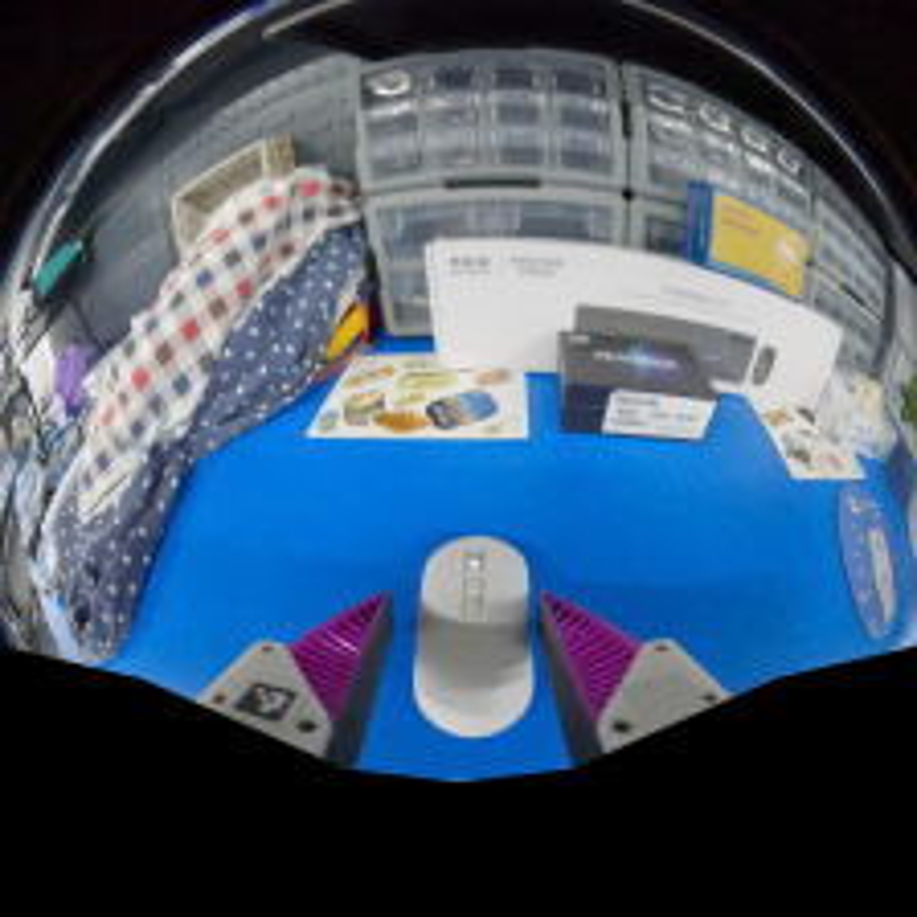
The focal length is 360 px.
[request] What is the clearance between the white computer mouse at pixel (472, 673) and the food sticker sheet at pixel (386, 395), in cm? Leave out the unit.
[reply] 11
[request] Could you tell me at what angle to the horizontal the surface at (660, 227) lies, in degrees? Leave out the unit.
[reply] 86
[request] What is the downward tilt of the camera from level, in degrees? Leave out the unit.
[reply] 46
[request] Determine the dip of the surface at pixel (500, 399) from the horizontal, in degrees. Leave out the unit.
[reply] 1
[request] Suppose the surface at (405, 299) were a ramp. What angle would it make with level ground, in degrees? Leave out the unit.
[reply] 89
